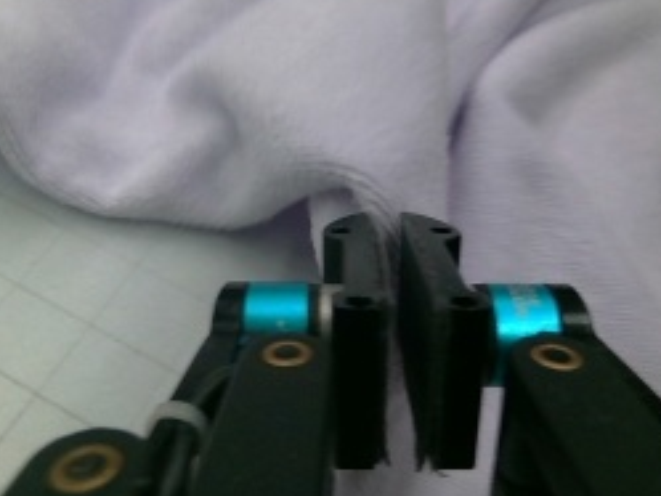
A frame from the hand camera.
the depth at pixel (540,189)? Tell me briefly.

Pixel (540,189) sits about 14.3 cm away.

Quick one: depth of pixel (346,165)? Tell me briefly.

Close to 12.0 cm.

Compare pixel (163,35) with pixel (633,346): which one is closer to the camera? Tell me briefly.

Pixel (633,346).

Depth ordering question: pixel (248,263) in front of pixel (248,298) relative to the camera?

no

